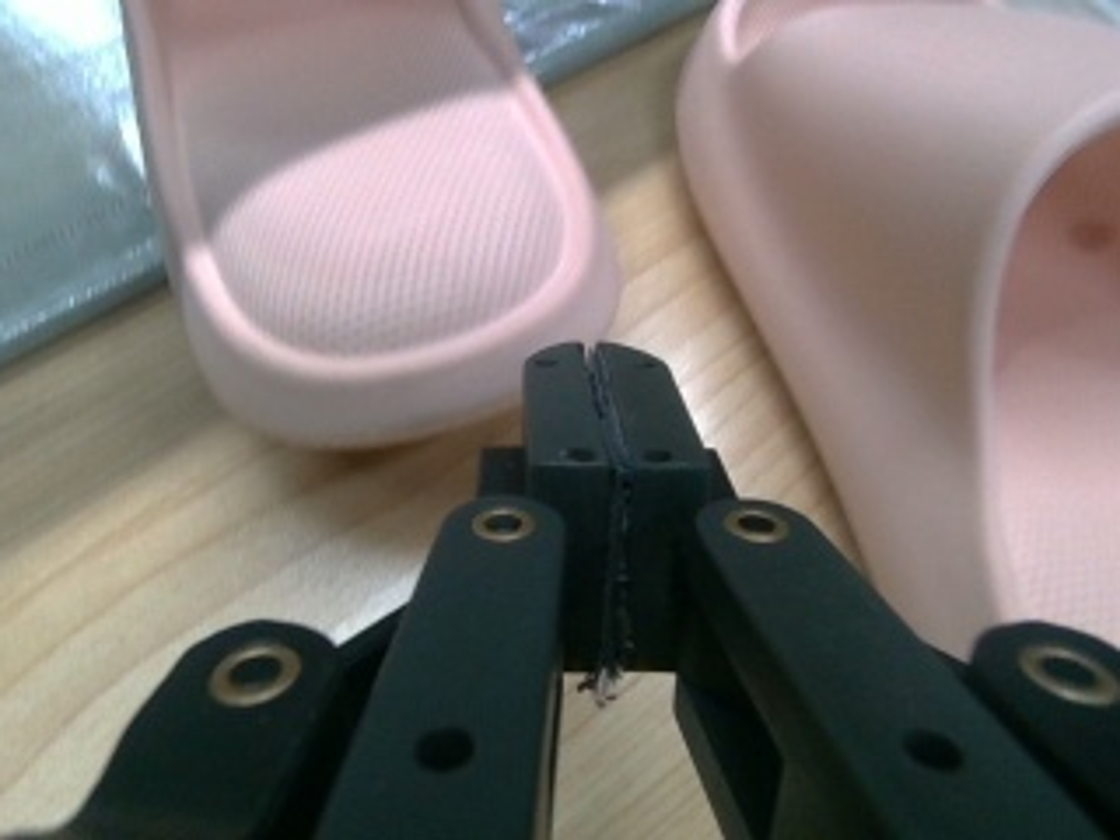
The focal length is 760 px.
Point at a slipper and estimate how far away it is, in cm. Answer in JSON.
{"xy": [393, 257], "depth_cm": 13.7}
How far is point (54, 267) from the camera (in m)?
0.18
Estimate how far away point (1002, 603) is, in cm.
12.7
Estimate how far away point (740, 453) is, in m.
0.17
